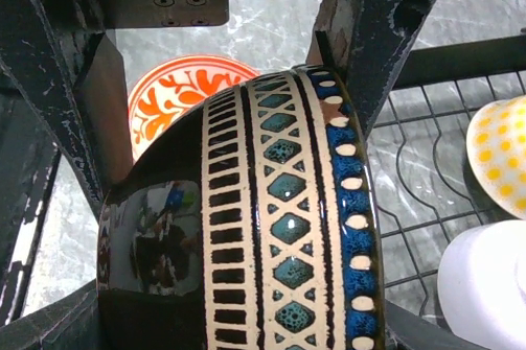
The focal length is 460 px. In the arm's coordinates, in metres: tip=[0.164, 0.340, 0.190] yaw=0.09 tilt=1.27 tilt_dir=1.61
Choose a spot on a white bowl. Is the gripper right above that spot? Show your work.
White bowl: pixel (518, 279)
Spot straight below the gripper: (233, 276)
Offset right in the image: about 0.195 m
Offset up in the image: about 0.036 m
Image right, in the arm's axes = (cos(yaw), sin(yaw)) = (cos(0.09), sin(0.09)) = (0.996, 0.090)
Image up, in the arm's axes = (-sin(yaw), cos(yaw)) = (-0.090, 0.996)
Move = offset right * image right + offset up * image up = 0.195 * (0.996, 0.090) + 0.036 * (-0.090, 0.996) = (0.191, 0.053) m
Target = tip + move = (0.164, 0.340) + (0.191, 0.053) = (0.355, 0.393) m
Distance to move = sqrt(0.191^2 + 0.053^2) = 0.198 m
Lined up (within 0.02 m)? 0.198 >= 0.02, so no
